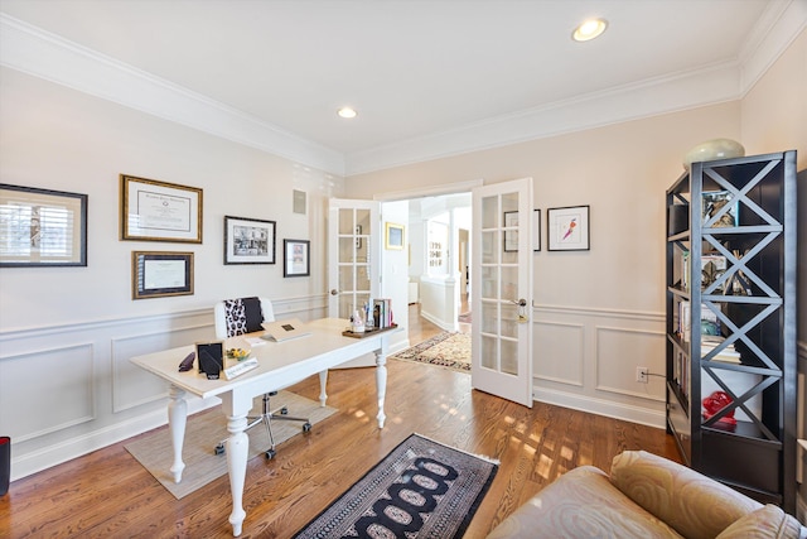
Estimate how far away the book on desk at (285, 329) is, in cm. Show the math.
Edges: (262, 335), (309, 331)
Real size ≈ 32.4 cm
Size in pixels = √((309 - 262)² + (335 - 331)²) = 47 px
Focal length ≈ 330 px
Distance = focal length × real size / size in pixels = 330 × 32.4 / 47 = 227.5 cm
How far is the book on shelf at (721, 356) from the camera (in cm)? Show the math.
Edges: (701, 349), (740, 355)
Real size ≈ 21.6 cm
Size in pixels = √((740 - 701)² + (355 - 349)²) = 39 px
Distance = focal length × real size / size in pixels = 330 × 21.6 / 39 = 182.8 cm
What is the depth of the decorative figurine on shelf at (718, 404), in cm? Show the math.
Edges: (720, 390), (720, 422)
Real size ≈ 17.8 cm
Size in pixels = 422 - 390 = 32 px
Distance = focal length × real size / size in pixels = 330 × 17.8 / 32 = 183.6 cm
